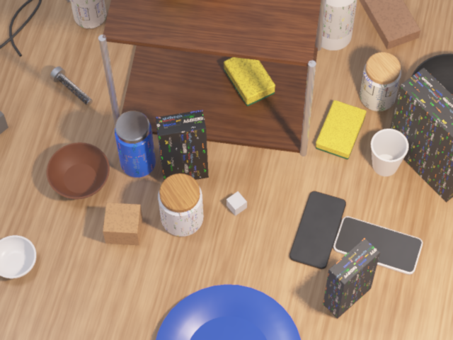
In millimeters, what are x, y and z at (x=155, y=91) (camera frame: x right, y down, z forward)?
(-139, -154, 2396)

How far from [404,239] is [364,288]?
13.9cm

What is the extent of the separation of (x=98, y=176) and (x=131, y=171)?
6.6 cm

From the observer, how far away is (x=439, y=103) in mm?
2142

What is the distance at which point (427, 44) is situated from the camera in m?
2.45

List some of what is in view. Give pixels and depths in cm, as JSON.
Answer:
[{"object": "bowl", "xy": [78, 171], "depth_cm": 232.5}, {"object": "phone", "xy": [318, 229], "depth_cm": 226.0}]

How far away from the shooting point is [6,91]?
2.41m

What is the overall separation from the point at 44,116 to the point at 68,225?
24.0 cm

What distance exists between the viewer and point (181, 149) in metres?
2.20

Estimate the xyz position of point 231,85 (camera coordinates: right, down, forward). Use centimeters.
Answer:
(1.0, -16.5, 240.0)

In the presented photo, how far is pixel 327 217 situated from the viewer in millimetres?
2272

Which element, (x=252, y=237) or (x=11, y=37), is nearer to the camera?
(x=252, y=237)

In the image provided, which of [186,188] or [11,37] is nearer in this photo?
[186,188]

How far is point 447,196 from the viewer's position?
7.449ft

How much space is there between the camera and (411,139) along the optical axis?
7.388 ft

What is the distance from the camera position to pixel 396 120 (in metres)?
2.25

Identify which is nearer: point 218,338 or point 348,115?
point 218,338

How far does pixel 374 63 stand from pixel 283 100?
0.20 meters
